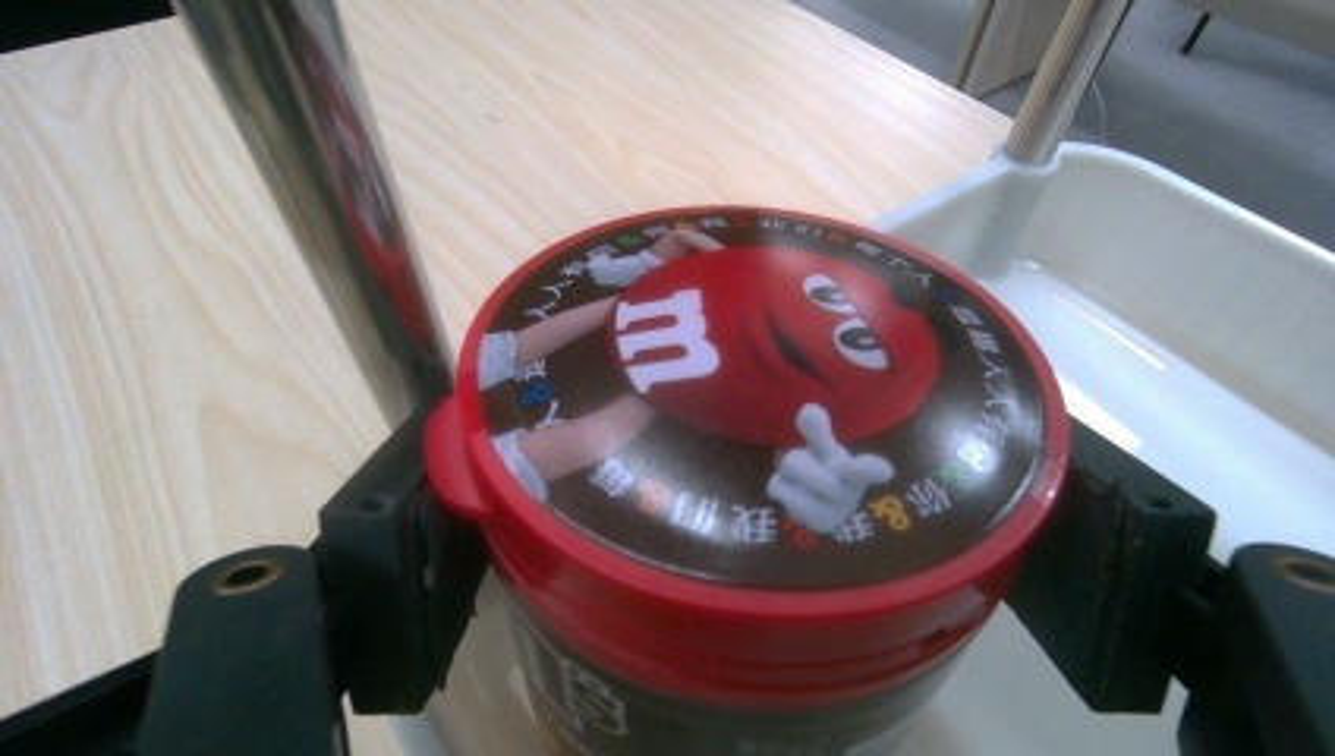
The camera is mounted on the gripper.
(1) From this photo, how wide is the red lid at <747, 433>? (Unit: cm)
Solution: about 6.0 centimetres
